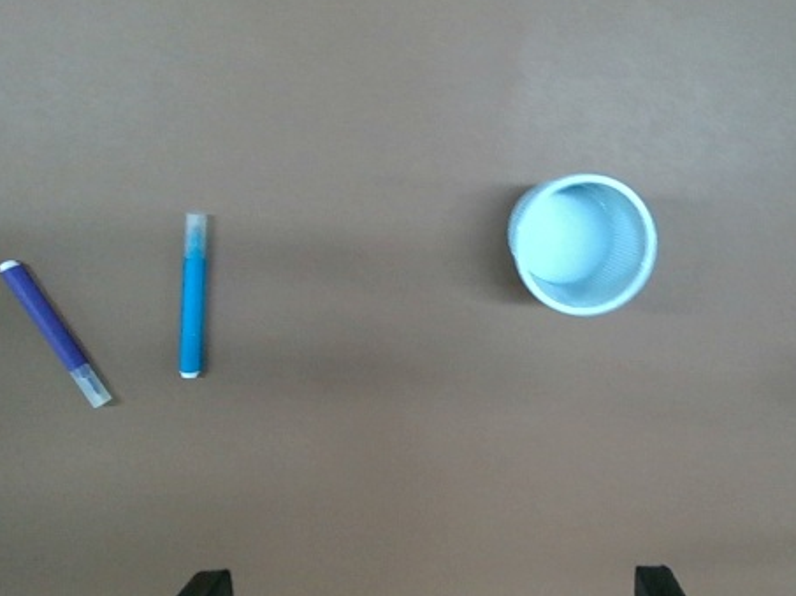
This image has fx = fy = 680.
Query: Splitting the photo down the middle, which half would be safe to throw away if the blue cup is needed, left or right?
Result: left
Query: Would packing the blue cup away shrink the tally of items left of the gripper in the camera's view?
Result: no
